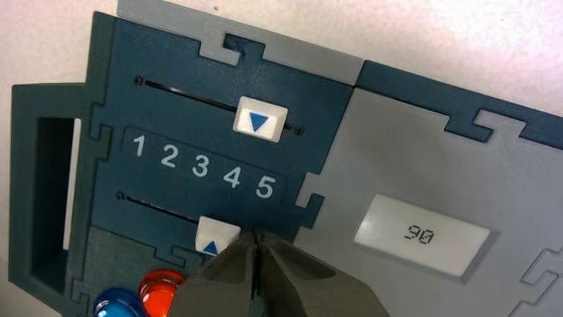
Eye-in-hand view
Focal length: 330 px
### Drag the display horizontally toward the nearest side edge of the frame. Which of its sides is at the back, left or right?
Left

### If a pointer landed on the display when it was meant for the twin top slider, which direction would correct it, left or right?
Left

### Were the wrist camera rolled upside down about its lens axis, would the twin top slider show up to the left or right of the red button @ (161, 294)?
Left

